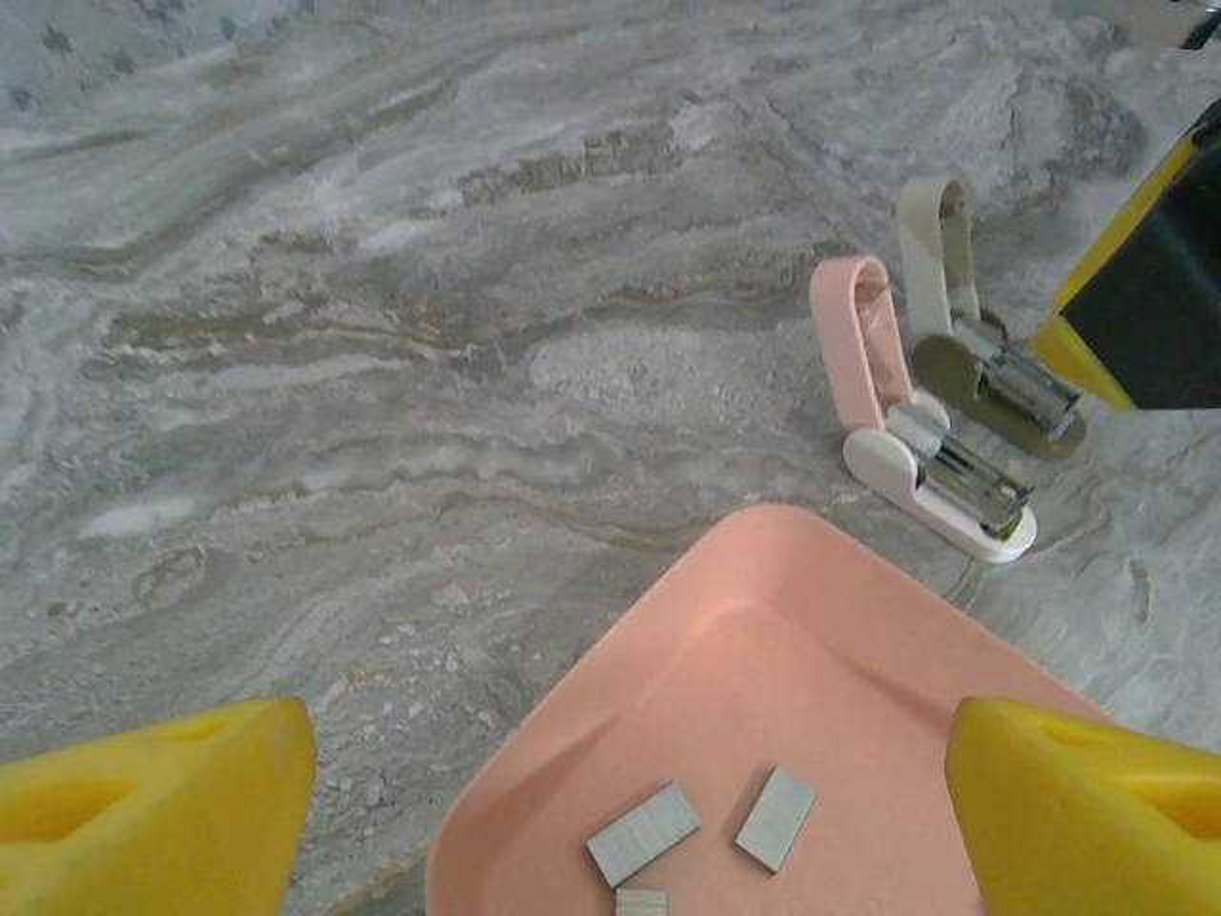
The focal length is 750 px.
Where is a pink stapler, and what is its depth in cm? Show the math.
Pixel: (901, 449)
Edges: (811, 283), (993, 561)
Size in the image = sqrt((993 - 811)**2 + (561 - 283)**2) = 332 px
Actual size ~ 10.8 cm
Depth = focal length * actual size / size in the image = 750 * 10.8 / 332 = 24.4 cm
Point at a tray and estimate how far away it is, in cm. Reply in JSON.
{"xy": [786, 649], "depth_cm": 22.1}
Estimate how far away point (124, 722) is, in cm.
19.7
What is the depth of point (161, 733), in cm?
7.9
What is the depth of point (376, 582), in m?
0.226
